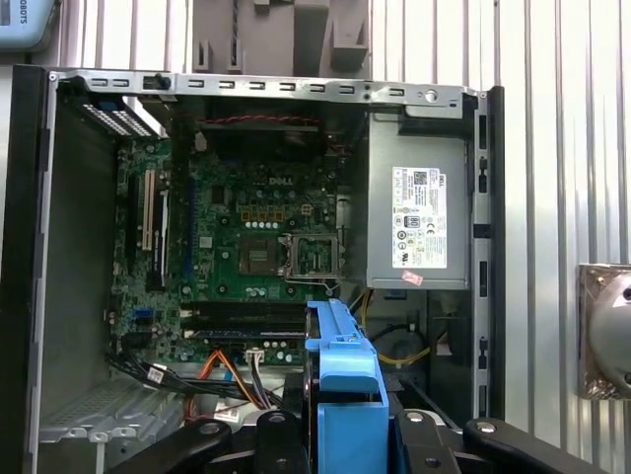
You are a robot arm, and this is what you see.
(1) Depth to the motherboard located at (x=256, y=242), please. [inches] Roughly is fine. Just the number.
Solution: 17
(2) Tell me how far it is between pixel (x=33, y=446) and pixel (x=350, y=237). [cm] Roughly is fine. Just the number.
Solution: 30
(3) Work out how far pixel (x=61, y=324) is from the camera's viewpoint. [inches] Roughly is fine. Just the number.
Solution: 12
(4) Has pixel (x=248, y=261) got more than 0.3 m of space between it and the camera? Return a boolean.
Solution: true
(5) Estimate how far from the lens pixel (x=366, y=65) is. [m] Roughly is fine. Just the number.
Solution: 0.47
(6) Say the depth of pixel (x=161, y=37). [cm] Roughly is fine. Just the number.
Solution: 46
